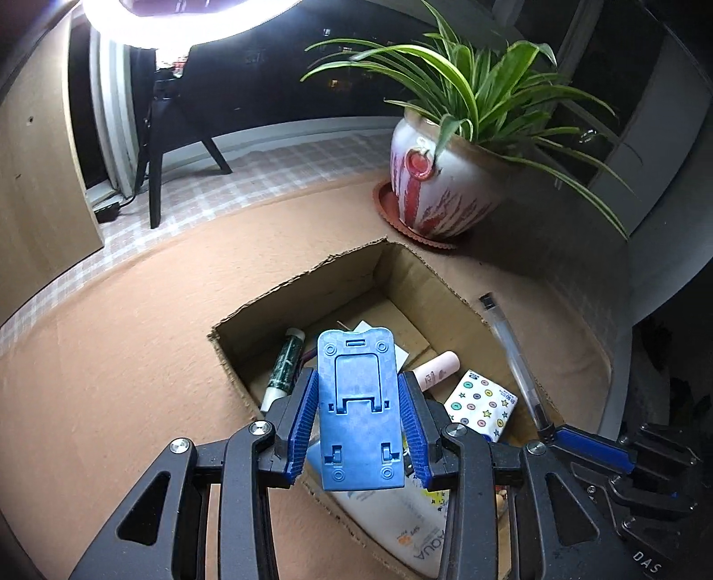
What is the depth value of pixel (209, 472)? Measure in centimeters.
6.2 centimeters.
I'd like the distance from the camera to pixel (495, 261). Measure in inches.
15.4 inches.
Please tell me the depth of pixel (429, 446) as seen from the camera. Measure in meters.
0.072 meters.
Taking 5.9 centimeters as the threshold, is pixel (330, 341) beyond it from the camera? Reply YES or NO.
YES.
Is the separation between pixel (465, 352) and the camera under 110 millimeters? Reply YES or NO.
NO.
